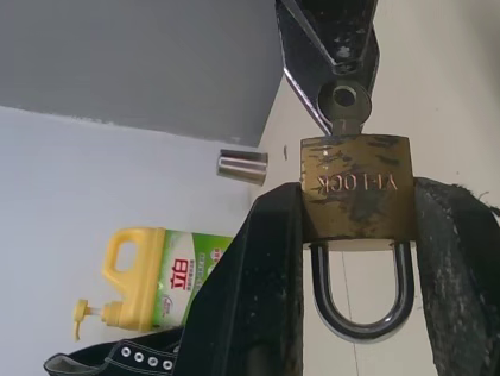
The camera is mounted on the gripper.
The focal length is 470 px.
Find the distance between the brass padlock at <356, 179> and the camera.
94 millimetres

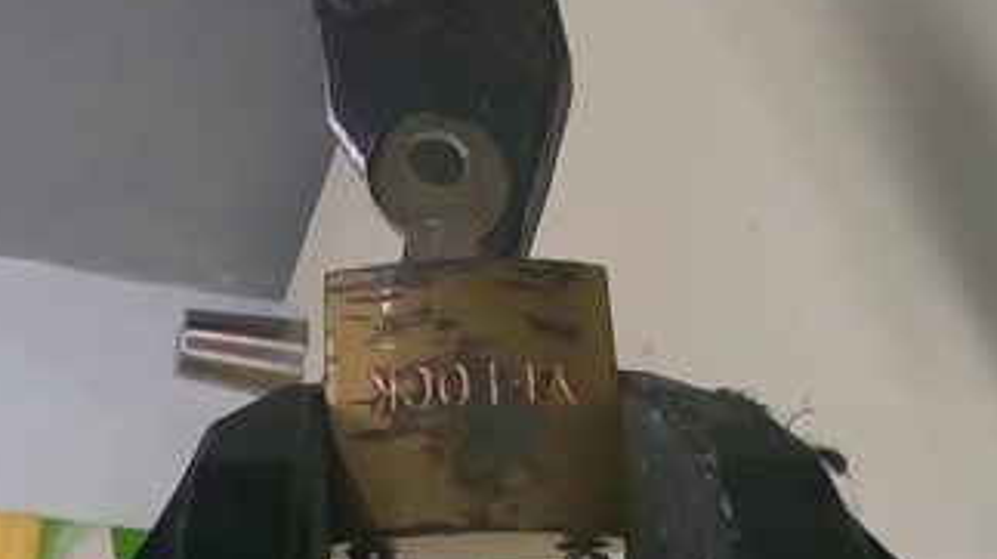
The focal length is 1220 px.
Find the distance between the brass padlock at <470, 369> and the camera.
97 millimetres

